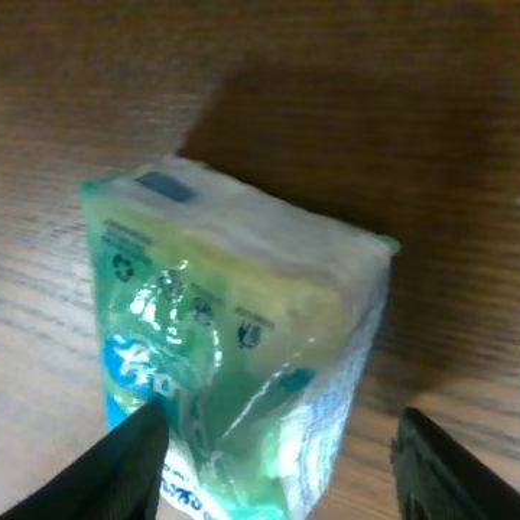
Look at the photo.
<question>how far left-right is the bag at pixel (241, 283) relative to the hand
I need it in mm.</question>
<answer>left by 5 mm</answer>
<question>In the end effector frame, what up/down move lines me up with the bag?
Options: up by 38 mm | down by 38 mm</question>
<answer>up by 38 mm</answer>
